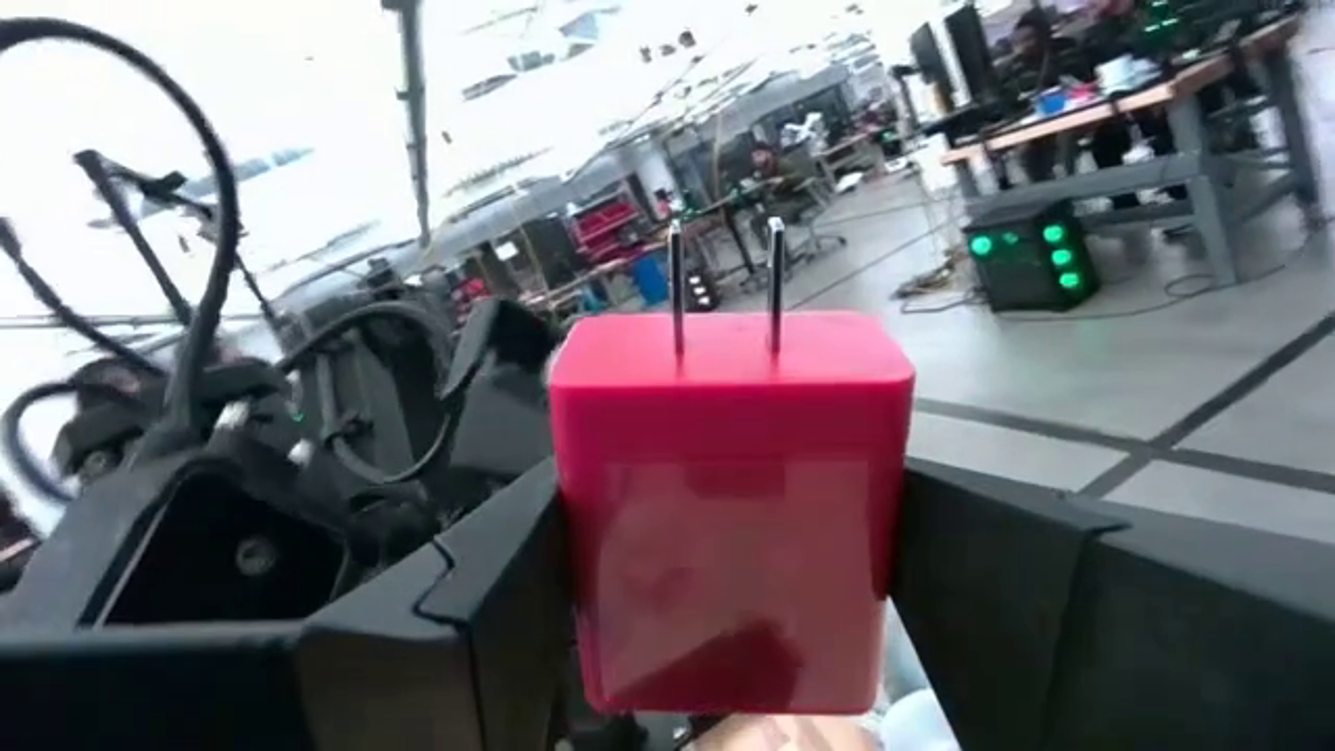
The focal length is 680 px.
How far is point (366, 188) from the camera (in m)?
4.439
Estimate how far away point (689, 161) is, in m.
5.373
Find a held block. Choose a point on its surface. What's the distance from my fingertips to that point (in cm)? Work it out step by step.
Where the fingertips would meet: at (730, 489), depth ≈ 10.9 cm
Held block: at (729, 480), depth ≈ 8.8 cm
Forward = object depth - fingertip depth = 8.8 - 10.9 = -2.1 cm
Right of the fingertips ≈ -0.2 cm
Down from the fingertips ≈ -0.5 cm
Straight-line distance = sqrt(forward^2 + right^2 + down^2) = sqrt((-2.1)^2 + (-0.2)^2 + (-0.5)^2) = 2.2 cm
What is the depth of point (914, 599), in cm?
8.8
